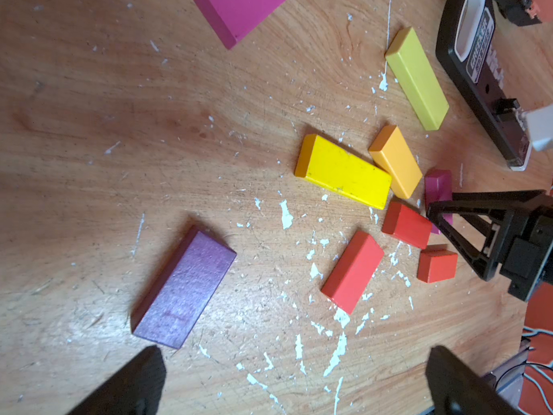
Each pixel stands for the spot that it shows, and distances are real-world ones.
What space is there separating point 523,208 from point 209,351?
0.843 feet

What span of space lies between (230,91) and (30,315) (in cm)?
14.5

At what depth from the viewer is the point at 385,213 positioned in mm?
252

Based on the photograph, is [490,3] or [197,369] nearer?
[197,369]

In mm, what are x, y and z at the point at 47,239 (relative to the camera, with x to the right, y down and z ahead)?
(-105, 14, 132)

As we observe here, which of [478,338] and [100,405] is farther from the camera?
[478,338]

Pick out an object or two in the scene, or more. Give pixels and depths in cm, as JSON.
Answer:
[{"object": "lime-yellow block", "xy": [417, 79], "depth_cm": 22.8}, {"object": "purple block", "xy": [183, 289], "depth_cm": 15.2}, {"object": "long black bar", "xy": [476, 77], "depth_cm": 27.7}]

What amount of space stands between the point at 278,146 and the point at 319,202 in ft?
0.176

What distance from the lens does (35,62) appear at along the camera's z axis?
0.121m

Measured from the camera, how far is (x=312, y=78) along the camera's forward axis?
19.1 centimetres

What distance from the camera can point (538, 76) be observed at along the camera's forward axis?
398 mm

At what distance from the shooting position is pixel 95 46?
0.426 feet

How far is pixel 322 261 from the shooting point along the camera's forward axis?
8.64 inches

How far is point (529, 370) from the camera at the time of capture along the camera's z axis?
0.576 m

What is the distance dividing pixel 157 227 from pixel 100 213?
0.088 ft

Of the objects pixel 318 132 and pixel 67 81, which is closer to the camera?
pixel 67 81

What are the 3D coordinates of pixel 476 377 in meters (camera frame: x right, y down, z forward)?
(0.056, 0.045, 0.072)

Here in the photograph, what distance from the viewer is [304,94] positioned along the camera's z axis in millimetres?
190
